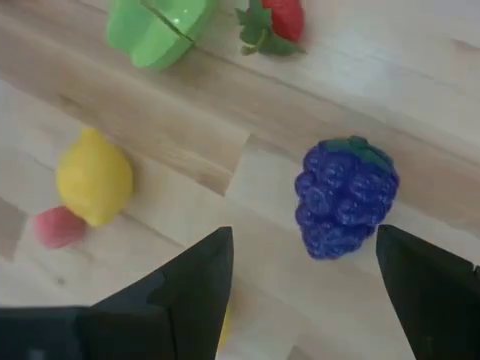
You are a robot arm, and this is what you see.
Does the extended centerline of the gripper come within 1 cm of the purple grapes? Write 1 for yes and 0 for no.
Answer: 0
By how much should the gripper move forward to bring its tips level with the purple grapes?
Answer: 3.6 cm
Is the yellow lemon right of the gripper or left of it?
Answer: left
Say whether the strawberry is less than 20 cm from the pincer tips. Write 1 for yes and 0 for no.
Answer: 1
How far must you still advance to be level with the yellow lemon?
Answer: 8.3 cm
